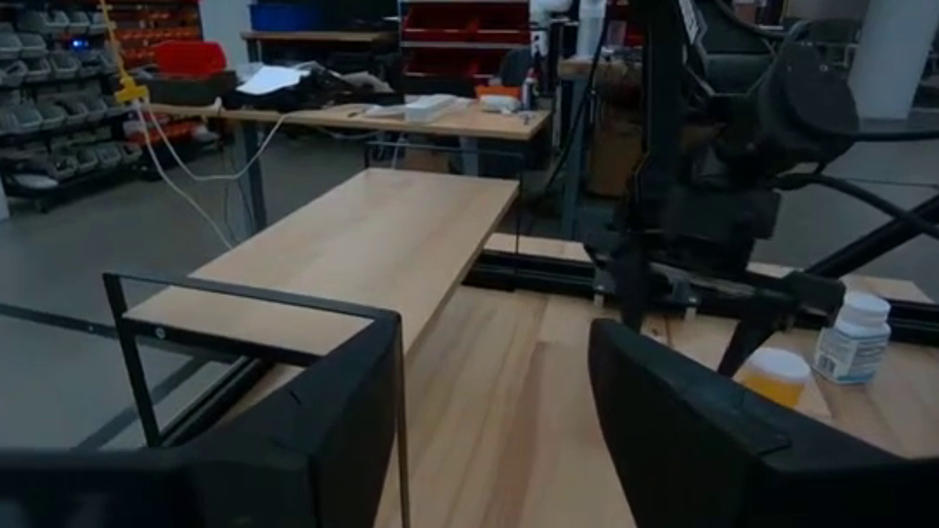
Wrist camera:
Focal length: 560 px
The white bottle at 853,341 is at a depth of 53.0 centimeters.
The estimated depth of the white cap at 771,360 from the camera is 47.0 centimeters.
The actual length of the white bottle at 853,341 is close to 9.1 centimeters.
